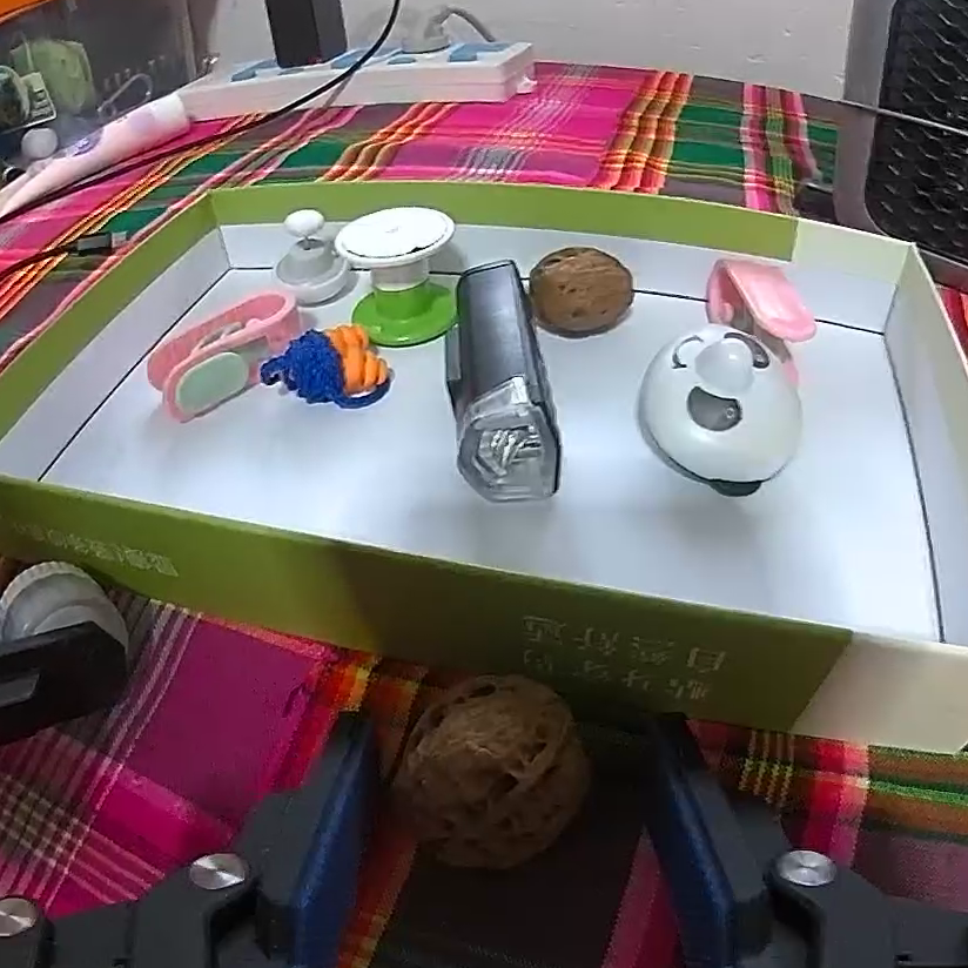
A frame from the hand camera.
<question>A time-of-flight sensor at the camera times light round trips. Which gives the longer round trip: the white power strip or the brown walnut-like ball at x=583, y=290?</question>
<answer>the white power strip</answer>
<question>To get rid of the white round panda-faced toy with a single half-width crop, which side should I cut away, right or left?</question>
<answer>right</answer>
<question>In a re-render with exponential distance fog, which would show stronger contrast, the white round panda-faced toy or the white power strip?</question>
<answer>the white round panda-faced toy</answer>
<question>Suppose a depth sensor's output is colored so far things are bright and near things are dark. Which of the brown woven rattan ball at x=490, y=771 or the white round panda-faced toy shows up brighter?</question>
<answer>the white round panda-faced toy</answer>
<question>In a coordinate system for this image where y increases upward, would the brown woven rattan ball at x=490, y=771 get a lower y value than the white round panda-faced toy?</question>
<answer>yes</answer>
